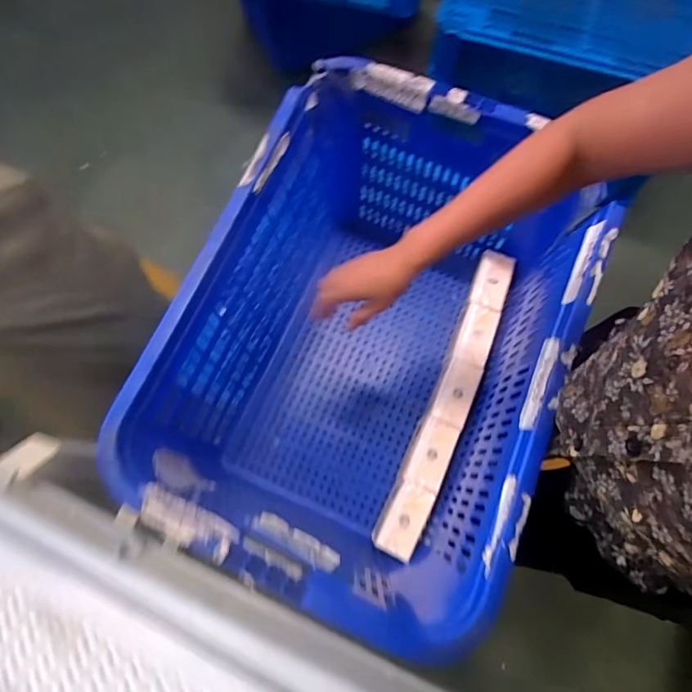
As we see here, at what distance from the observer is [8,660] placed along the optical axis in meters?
0.41

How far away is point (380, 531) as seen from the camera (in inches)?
29.69

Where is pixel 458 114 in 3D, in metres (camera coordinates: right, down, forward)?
(0.170, -0.351, 0.692)

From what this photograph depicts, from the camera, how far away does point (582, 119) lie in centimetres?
40.9

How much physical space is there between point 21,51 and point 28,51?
2.5 centimetres

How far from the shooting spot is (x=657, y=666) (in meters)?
1.19

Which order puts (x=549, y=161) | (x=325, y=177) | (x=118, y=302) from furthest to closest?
(x=118, y=302), (x=325, y=177), (x=549, y=161)

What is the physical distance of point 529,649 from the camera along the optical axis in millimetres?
1232

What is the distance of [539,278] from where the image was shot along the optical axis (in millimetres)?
744

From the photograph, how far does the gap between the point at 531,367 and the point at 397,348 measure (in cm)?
34.5

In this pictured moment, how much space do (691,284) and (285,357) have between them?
72.3 centimetres

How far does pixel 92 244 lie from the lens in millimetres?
1055

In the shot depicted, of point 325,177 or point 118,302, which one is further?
point 118,302

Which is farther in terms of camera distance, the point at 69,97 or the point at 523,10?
the point at 69,97

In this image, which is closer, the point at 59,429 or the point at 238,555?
the point at 238,555

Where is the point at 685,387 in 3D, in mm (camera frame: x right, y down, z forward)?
(218, 26, 293)

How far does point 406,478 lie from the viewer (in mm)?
785

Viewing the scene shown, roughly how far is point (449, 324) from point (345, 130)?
42.8 cm

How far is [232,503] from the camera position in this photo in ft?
2.78

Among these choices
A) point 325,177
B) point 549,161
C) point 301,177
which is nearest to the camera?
point 549,161

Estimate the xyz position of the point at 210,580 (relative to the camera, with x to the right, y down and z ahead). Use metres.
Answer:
(-0.150, 0.259, 0.506)

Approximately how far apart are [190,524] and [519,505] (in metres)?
0.38

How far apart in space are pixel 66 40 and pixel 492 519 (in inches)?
81.96
